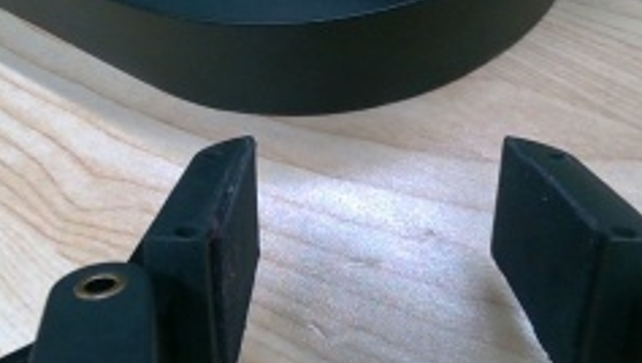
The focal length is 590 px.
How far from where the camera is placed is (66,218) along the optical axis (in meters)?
0.132

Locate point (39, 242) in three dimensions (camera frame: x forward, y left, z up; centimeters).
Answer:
(13.0, 6.2, -1.3)

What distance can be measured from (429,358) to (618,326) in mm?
41

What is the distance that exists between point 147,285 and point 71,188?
3.04 inches

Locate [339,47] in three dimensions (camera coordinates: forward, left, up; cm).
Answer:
(11.8, -0.4, 2.7)

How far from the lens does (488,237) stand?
11.8 cm

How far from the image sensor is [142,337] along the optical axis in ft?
0.200

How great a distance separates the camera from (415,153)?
130 mm

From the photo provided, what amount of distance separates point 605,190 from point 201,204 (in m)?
0.055

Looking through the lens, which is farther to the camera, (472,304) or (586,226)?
(472,304)

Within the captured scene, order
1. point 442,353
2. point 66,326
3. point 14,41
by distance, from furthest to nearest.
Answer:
point 14,41, point 442,353, point 66,326

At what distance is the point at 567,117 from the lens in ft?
0.428

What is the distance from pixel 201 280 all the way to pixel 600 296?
0.049 meters

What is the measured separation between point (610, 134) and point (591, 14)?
1.45 inches

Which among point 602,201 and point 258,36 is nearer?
point 602,201

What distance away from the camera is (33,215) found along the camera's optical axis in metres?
0.134

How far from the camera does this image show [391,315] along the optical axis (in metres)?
0.112

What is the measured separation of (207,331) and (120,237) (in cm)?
6.1

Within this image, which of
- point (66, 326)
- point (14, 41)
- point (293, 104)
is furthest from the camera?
point (14, 41)

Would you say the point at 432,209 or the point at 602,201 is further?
the point at 432,209

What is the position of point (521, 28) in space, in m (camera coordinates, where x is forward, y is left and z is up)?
(0.140, -0.048, 0.037)

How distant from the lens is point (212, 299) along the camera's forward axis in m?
0.074

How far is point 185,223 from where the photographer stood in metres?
0.075
